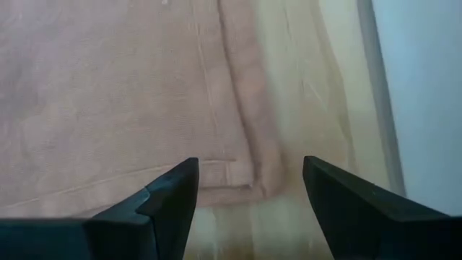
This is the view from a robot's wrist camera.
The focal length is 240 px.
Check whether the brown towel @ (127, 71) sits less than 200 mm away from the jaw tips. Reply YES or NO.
YES.
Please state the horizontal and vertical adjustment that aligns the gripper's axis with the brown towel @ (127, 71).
Left by 76 mm, up by 38 mm.
